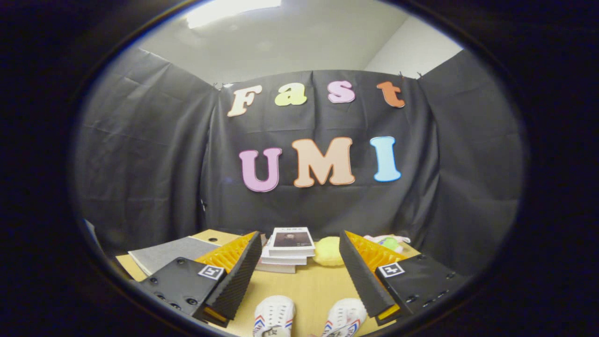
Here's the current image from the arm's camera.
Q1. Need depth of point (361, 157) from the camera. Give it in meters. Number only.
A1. 0.886

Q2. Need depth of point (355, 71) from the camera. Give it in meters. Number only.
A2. 0.929

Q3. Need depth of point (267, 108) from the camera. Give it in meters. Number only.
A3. 1.032

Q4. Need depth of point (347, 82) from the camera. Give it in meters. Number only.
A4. 0.936

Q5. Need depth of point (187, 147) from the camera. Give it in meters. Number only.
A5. 0.883

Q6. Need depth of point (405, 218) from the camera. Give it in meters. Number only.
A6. 0.770

